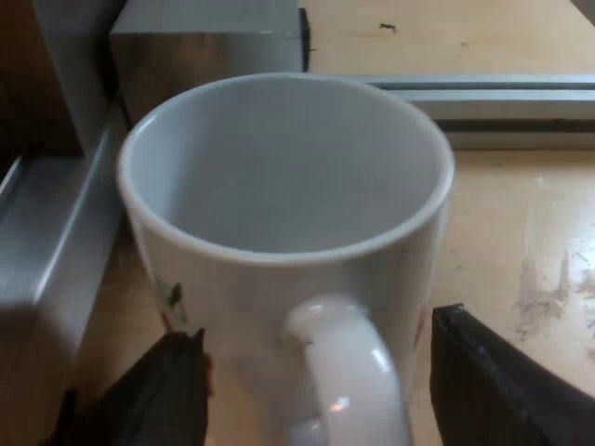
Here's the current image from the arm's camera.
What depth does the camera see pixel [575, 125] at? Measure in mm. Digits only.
300
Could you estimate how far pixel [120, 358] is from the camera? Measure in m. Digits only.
0.207
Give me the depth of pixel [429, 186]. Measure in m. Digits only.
0.142
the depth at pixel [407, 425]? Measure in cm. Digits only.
10.3
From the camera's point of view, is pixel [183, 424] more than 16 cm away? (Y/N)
N.
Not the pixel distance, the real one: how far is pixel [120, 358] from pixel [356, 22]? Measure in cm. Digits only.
32.4
